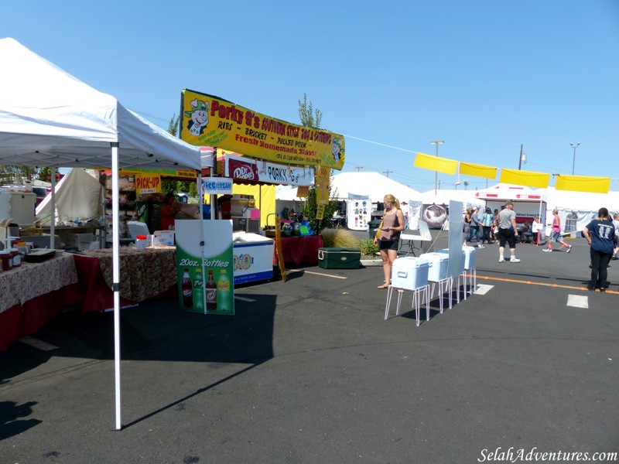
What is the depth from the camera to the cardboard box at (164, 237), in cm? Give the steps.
Edge pixels: (151, 238), (174, 238)
Actual size across the line of sight ~ 39.0 cm
Size in the image = 174 - 151 = 23 px
Focal length ~ 430 px
Depth = focal length * actual size / size in the image = 430 * 39.0 / 23 = 729.1 cm
